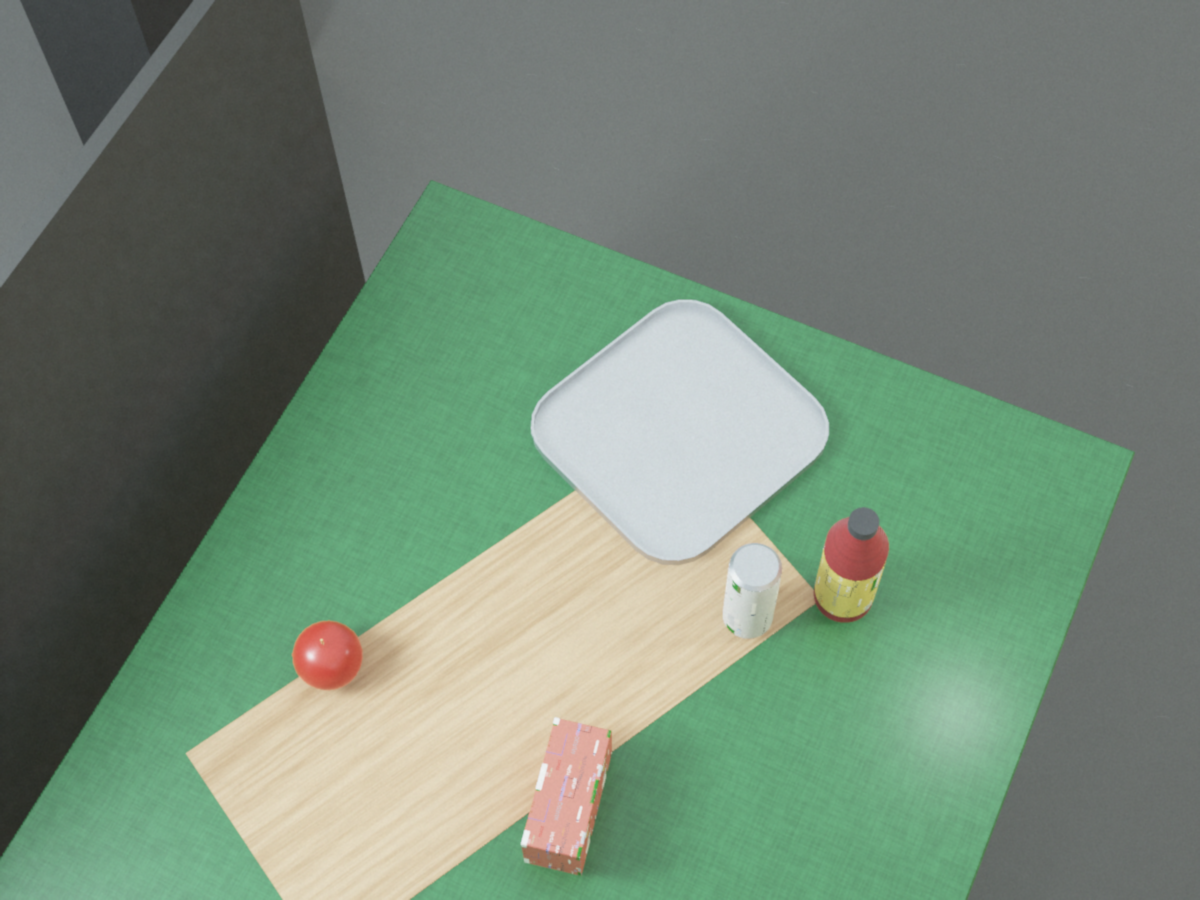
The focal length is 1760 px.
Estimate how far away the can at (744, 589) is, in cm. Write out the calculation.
True size: about 5.1 cm
Endpoints: (726, 587), (777, 594)
Size in pixels = sqrt((777 - 726)^2 + (594 - 587)^2) = 51 px
Distance from the camera = focal length * true size / size in pixels = 1760 * 5.1 / 51 = 176.0 cm
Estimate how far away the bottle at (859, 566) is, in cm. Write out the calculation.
True size: about 6.1 cm
Endpoints: (822, 555), (881, 573)
Size in pixels = sqrt((881 - 822)^2 + (573 - 555)^2) = 62 px
Distance from the camera = focal length * true size / size in pixels = 1760 * 6.1 / 62 = 173.2 cm
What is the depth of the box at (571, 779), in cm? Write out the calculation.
True size: about 14.2 cm
Endpoints: (549, 867), (585, 724)
Size in pixels = sqrt((585 - 549)^2 + (867 - 724)^2) = 147 px
Distance from the camera = focal length * true size / size in pixels = 1760 * 14.2 / 147 = 170.0 cm
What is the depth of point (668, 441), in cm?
197.1
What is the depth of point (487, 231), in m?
2.113
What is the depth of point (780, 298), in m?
3.122
